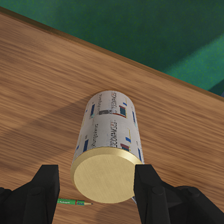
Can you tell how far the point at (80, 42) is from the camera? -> 255 mm
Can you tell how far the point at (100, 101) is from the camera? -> 244 mm
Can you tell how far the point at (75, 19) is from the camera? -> 1014 mm
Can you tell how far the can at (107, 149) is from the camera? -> 168 mm
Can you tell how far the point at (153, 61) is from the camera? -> 1113 mm
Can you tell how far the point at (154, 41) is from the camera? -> 1066 mm
